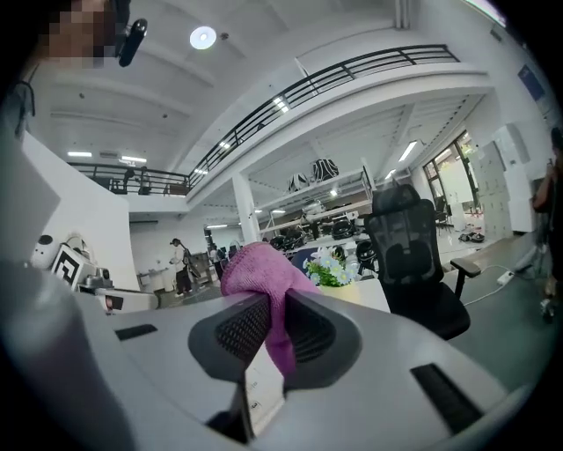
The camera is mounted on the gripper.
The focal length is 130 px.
The surface at (369, 134) sits 7.1 feet from the camera.
Depth-wise, the surface at (170, 255) exceeds the surface at (297, 232) by 4.9 feet.
Relative to the camera, the surface at (200, 239) sits at a depth of 15.6 feet.
The camera sees the surface at (279, 155) at a depth of 7.1 feet.
The 3D distance between the surface at (279, 155) and the surface at (346, 218) comes to 16.1 feet.
In this image, the depth of the surface at (352, 230) is roughly 5.7 feet.
